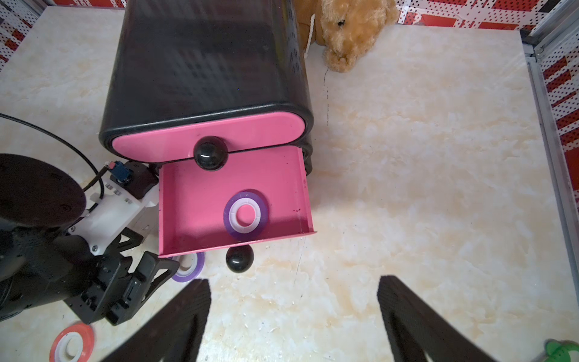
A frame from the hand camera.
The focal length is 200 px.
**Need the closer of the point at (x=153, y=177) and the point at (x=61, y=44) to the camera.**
The point at (x=153, y=177).

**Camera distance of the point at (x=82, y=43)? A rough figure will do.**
Around 495 mm.

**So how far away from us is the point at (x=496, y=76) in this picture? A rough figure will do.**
Around 383 mm.

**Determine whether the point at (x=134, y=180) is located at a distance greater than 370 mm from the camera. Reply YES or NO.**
NO.

